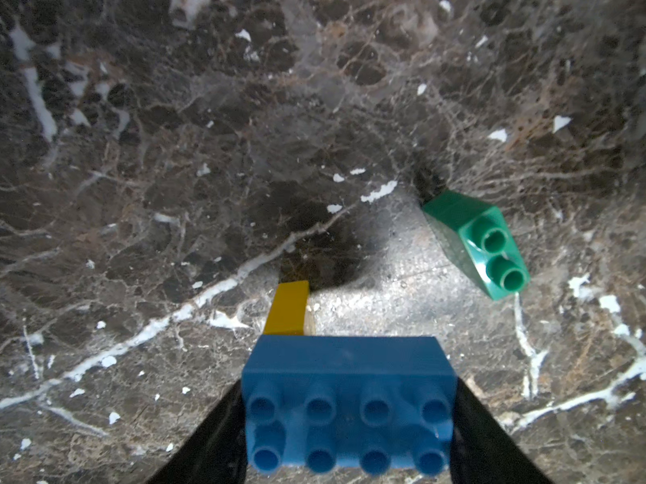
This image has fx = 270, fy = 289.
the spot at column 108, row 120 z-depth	4.7 in.
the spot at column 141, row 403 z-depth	6.4 in.
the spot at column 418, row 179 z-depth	4.8 in.
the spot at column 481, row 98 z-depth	4.4 in.
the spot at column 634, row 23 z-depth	4.0 in.
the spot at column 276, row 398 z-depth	3.1 in.
